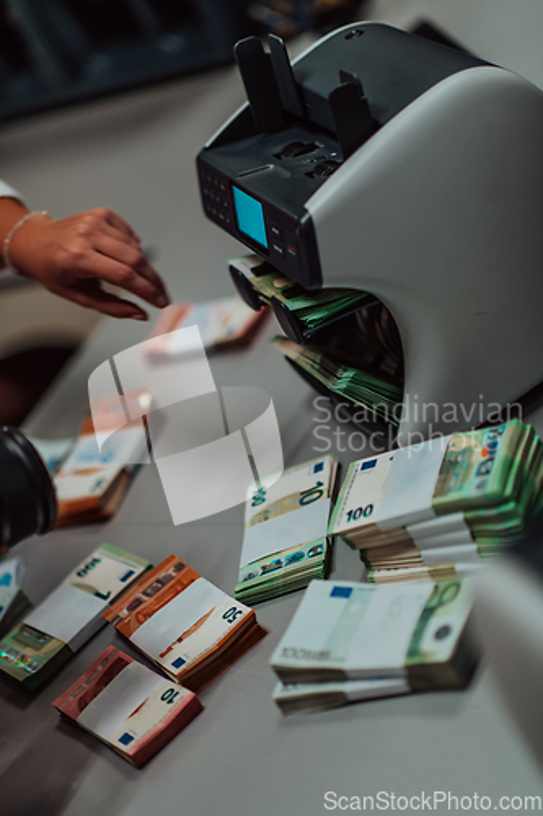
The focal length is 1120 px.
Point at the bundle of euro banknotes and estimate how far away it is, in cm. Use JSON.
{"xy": [442, 503], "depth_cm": 70.3}
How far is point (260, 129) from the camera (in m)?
0.859
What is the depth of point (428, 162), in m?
0.727
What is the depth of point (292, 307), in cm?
78.3
